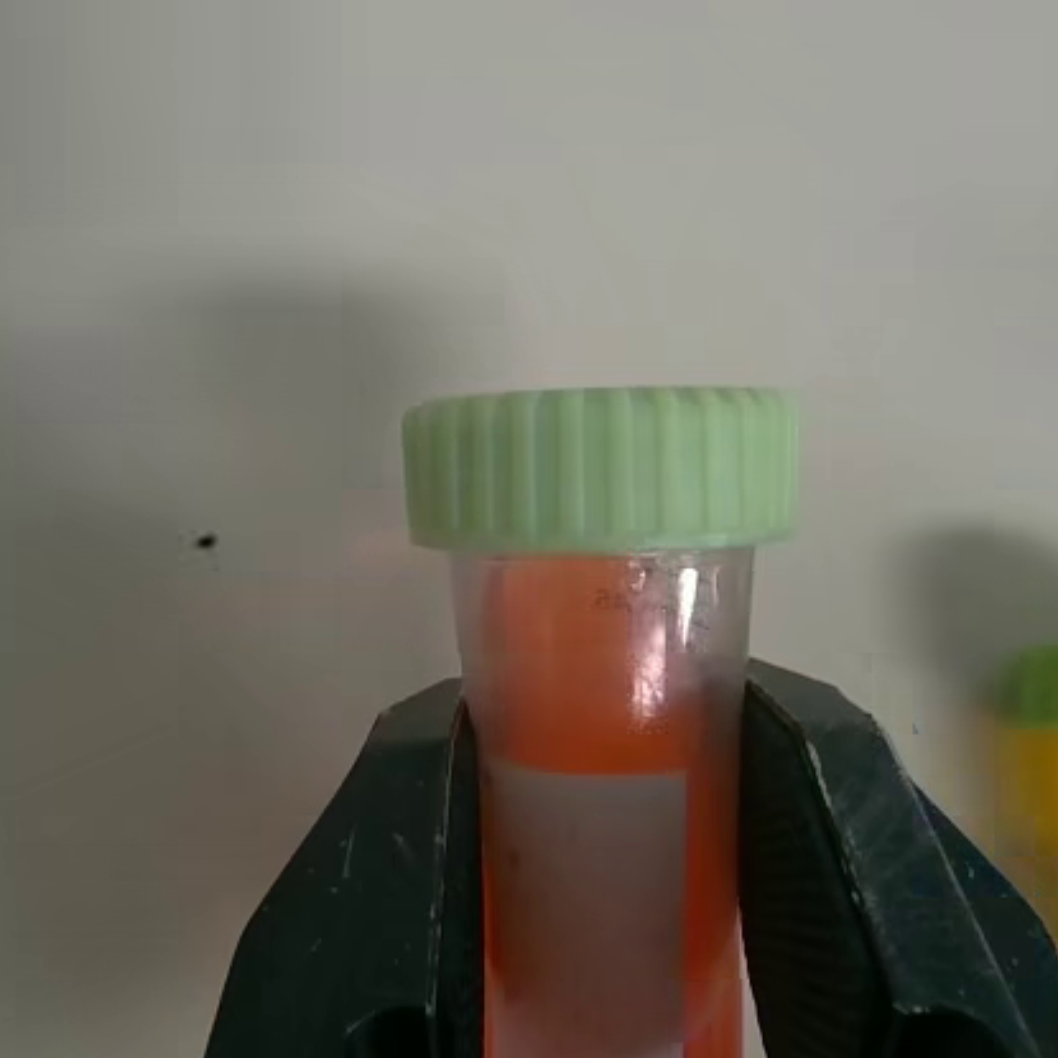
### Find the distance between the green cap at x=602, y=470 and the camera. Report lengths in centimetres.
7.5 centimetres

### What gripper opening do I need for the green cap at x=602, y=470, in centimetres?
1.2 centimetres

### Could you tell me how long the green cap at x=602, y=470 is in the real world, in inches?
1.3 inches

